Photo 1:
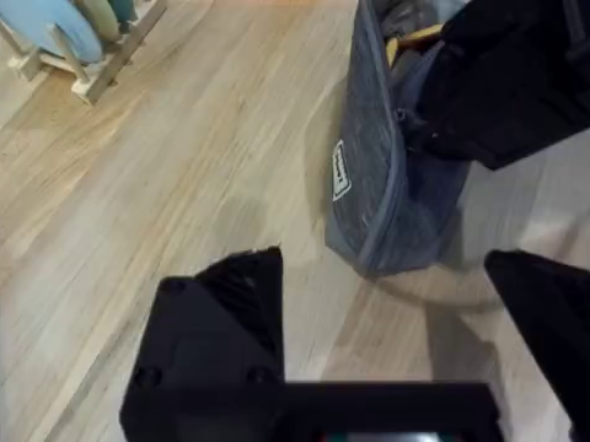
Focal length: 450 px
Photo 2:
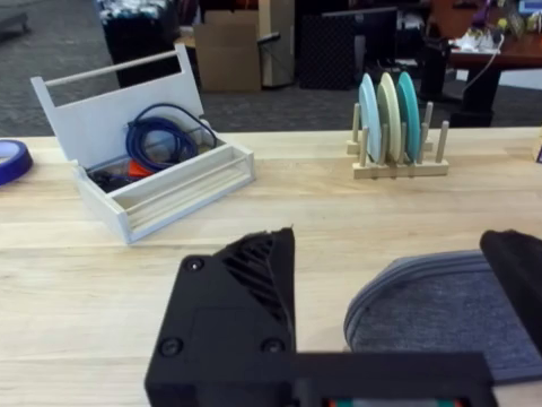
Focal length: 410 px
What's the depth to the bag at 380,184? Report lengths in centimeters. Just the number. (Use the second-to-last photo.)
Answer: 25.9
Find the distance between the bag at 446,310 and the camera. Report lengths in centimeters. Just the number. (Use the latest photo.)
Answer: 27.3
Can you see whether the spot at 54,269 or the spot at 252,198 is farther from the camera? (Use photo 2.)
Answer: spot at 252,198
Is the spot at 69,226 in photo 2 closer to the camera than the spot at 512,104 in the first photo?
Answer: no
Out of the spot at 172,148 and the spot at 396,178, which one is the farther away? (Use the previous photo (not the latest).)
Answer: spot at 172,148
